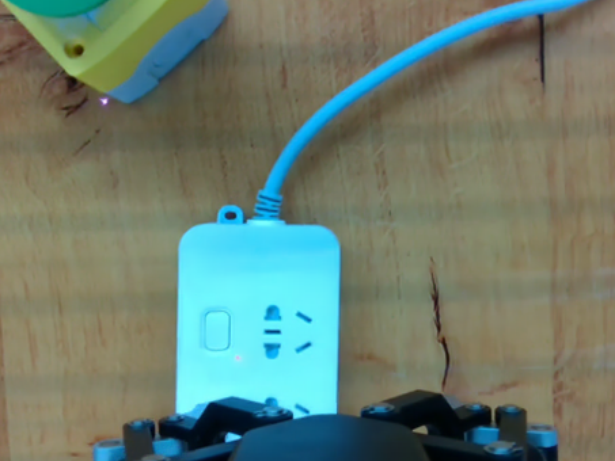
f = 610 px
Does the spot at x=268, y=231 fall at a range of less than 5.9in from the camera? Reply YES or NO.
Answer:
NO
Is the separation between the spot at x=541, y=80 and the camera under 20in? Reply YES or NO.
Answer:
YES
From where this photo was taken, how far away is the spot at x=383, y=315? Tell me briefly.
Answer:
Estimated at 12.1in.
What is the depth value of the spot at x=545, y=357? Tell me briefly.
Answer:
Roughly 12.1in.
